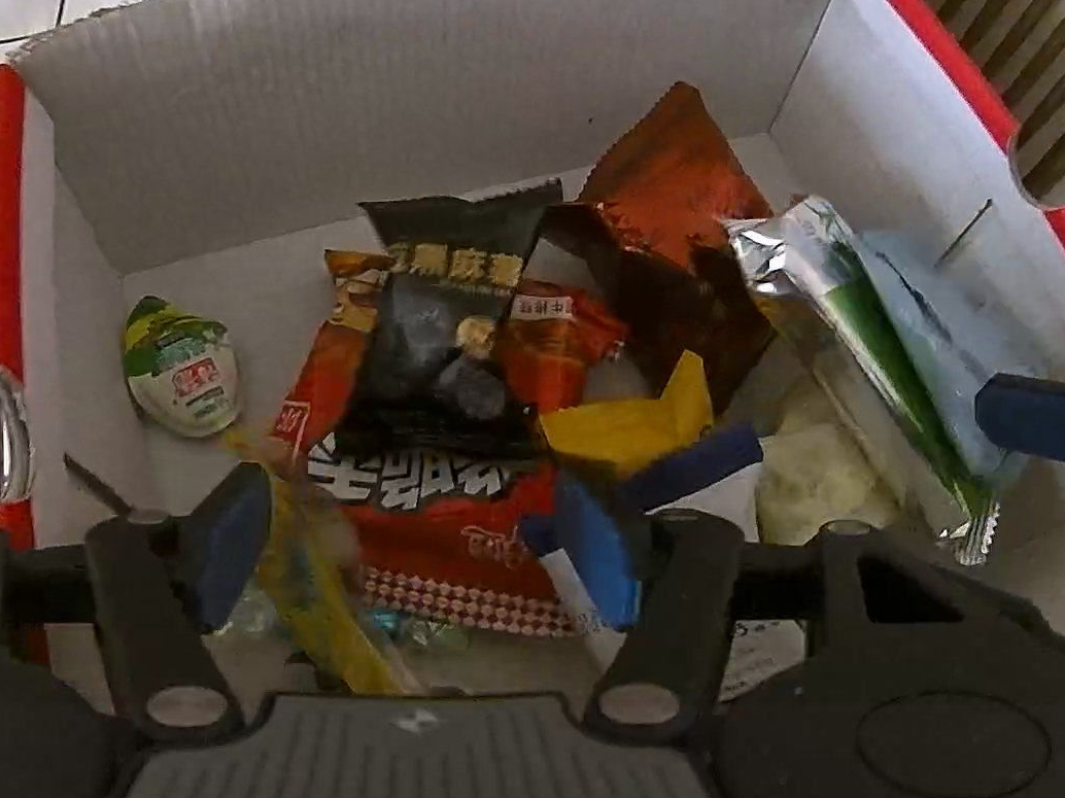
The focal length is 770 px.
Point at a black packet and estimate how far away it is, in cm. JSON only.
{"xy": [432, 387], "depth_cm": 19.2}
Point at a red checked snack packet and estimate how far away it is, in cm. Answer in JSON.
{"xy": [437, 517], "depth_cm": 19.9}
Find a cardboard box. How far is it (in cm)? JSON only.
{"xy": [185, 145], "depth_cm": 22.2}
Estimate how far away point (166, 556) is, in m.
0.093
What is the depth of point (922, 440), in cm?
16.2
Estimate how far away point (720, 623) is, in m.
0.071
